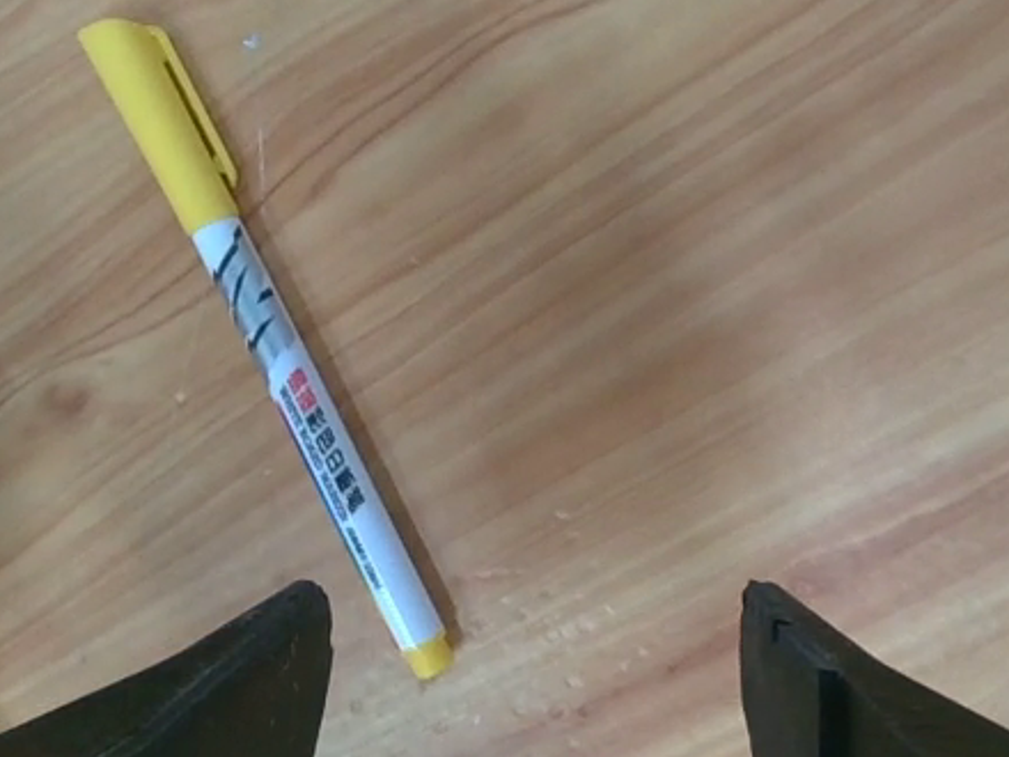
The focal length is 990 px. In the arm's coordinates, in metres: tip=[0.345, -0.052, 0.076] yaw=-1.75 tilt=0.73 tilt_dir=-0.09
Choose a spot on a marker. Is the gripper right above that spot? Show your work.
Marker: at (134, 56)
Going straight down, the gripper lands at: (566, 531)
Offset right in the picture: about -0.080 m
Offset up in the picture: about 0.091 m
Picture right, in the arm's axes = (cos(yaw), sin(yaw)) = (cos(-1.75), sin(-1.75)) = (-0.178, -0.984)
Picture up, in the arm's axes = (-sin(yaw), cos(yaw)) = (0.984, -0.178)
Move = offset right * picture right + offset up * picture up = -0.080 * (-0.178, -0.984) + 0.091 * (0.984, -0.178) = (0.104, 0.063) m
Target = tip + move = (0.345, -0.052) + (0.104, 0.063) = (0.449, 0.011) m
Length of the move = sqrt(0.104^2 + 0.063^2) = 0.122 m
Lined up (within 0.02 m)? 0.122 >= 0.02, so no
